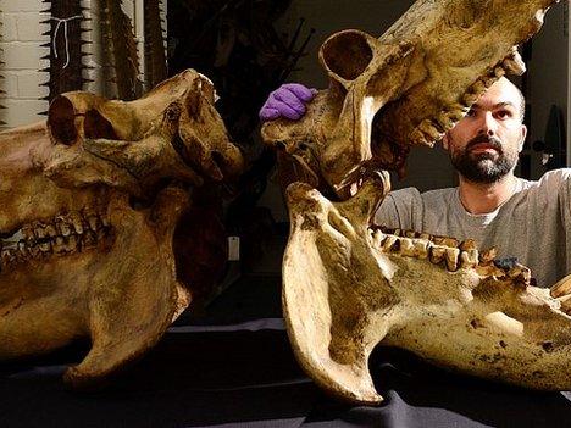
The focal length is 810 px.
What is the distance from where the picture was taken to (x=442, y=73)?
48.9 inches

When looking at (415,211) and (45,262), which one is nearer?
(45,262)

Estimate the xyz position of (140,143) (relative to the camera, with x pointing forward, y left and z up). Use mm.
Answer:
(1291, 231, 113)

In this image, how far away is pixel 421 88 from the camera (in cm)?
126

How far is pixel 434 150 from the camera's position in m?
6.09

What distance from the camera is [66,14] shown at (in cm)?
265

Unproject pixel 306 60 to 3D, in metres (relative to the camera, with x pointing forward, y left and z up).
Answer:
(6.01, -0.16, 1.14)

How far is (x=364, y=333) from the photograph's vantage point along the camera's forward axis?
1157 millimetres

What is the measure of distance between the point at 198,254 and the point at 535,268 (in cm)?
84

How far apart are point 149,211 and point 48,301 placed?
0.22 metres

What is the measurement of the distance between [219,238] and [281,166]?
0.19 meters

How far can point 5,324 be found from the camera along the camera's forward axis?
1301mm

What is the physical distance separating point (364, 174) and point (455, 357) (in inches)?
12.2

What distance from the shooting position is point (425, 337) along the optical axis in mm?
1185

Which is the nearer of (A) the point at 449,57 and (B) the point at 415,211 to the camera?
(A) the point at 449,57

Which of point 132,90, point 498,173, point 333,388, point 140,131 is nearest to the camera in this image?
point 333,388

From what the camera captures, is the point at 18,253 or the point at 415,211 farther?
the point at 415,211

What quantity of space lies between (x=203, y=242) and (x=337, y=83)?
1.21 ft

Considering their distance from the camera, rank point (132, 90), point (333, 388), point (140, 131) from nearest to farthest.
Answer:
point (333, 388) < point (140, 131) < point (132, 90)

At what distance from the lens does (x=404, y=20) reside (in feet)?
4.21

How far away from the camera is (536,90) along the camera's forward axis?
4.68 m

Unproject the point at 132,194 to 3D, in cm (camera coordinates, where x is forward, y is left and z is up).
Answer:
(132, 25, 3)

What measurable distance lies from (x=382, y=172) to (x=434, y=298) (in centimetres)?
22
